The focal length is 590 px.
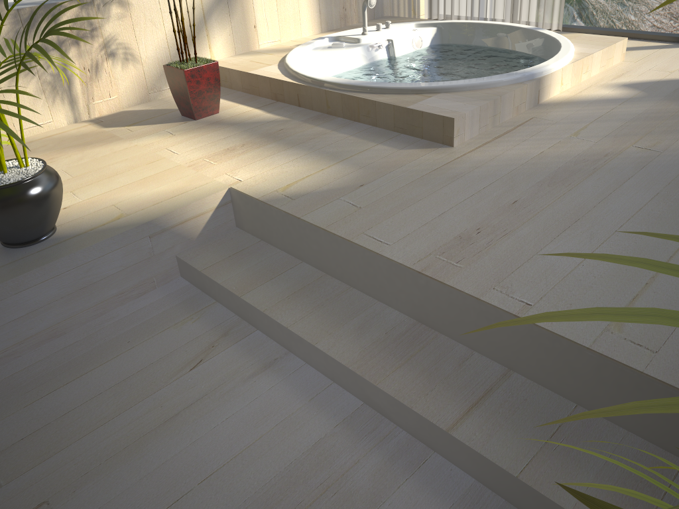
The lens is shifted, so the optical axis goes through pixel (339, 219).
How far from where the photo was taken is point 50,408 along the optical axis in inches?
64.6

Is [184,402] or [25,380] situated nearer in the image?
[184,402]

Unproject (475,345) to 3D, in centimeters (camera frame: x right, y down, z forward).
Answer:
(36, 34, 157)

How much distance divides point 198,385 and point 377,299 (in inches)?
23.0

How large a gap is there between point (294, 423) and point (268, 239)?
2.59 feet

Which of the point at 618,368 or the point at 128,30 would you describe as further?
the point at 128,30

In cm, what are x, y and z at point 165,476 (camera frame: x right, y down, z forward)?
(-42, 62, 141)

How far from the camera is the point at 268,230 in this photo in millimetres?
2132

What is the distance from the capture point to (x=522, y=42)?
11.9 feet

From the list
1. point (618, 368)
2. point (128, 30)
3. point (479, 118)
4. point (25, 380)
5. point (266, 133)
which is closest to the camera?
point (618, 368)

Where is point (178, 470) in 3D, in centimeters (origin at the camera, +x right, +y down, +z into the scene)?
(-39, 61, 143)

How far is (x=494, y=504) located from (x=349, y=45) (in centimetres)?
295

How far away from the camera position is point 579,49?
317 cm

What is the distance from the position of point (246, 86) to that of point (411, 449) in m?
2.40

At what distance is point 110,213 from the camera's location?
82.7 inches

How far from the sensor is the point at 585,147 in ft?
7.59

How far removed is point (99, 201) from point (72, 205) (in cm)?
10

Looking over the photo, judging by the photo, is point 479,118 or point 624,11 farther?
point 624,11

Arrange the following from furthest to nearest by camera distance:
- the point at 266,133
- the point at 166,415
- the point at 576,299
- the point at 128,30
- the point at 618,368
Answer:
1. the point at 128,30
2. the point at 266,133
3. the point at 166,415
4. the point at 576,299
5. the point at 618,368

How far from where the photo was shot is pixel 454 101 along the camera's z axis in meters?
2.54

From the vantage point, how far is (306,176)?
226 centimetres

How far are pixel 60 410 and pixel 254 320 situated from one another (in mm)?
599

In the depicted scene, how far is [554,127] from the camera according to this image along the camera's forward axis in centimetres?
253
